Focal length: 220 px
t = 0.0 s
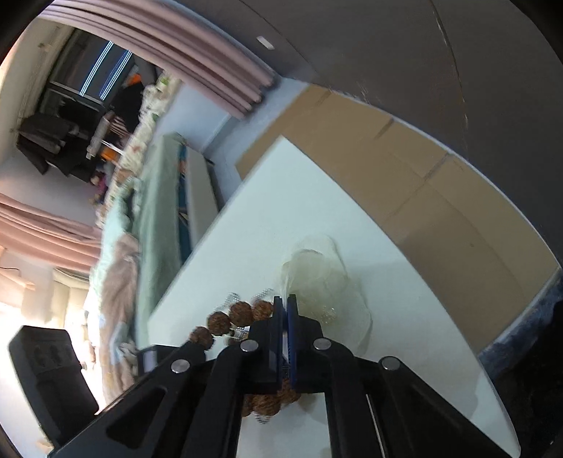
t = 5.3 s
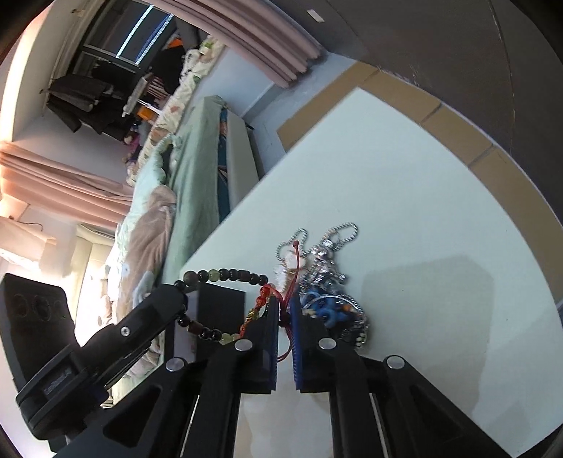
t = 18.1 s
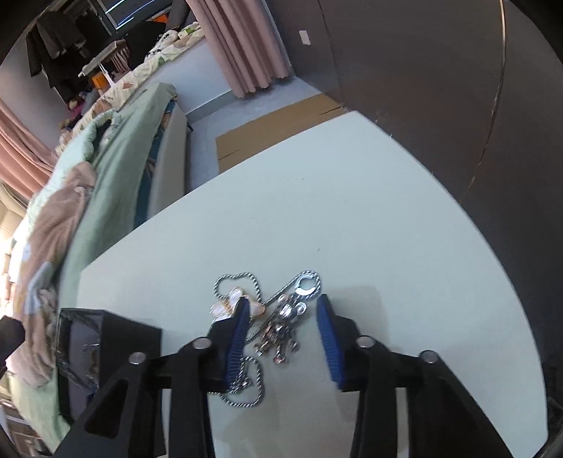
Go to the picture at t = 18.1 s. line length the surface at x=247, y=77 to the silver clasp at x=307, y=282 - 150.1 centimeters.
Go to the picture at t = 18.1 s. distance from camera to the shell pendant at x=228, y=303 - 14.3 centimeters.
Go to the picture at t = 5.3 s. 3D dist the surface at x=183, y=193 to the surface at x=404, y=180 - 64.1 centimeters.
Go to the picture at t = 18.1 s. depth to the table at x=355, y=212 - 14.8 centimeters.
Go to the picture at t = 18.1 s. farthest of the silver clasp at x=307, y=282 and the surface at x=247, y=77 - The surface at x=247, y=77.
